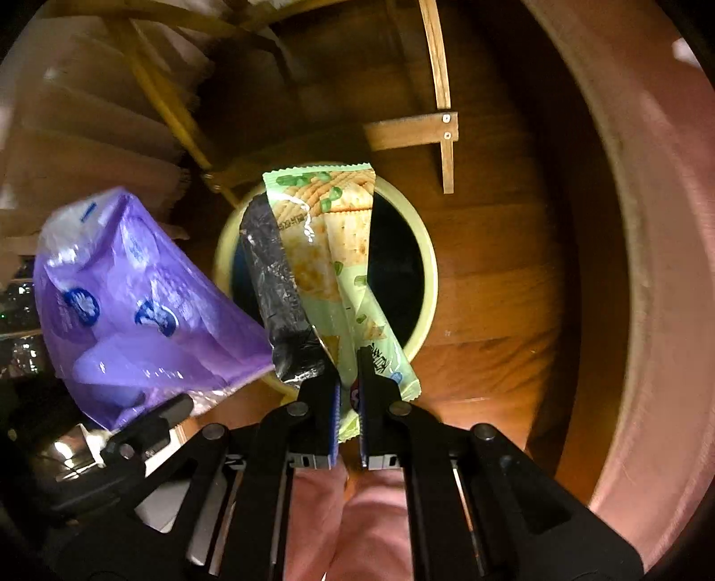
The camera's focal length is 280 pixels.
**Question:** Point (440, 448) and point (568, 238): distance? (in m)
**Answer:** 0.509m

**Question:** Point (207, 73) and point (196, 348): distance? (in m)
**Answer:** 0.888m

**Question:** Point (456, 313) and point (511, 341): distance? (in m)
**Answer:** 0.117m

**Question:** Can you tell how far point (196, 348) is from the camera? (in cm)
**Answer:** 10.7cm

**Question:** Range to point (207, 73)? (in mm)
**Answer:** 569mm

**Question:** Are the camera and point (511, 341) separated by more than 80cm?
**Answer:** no

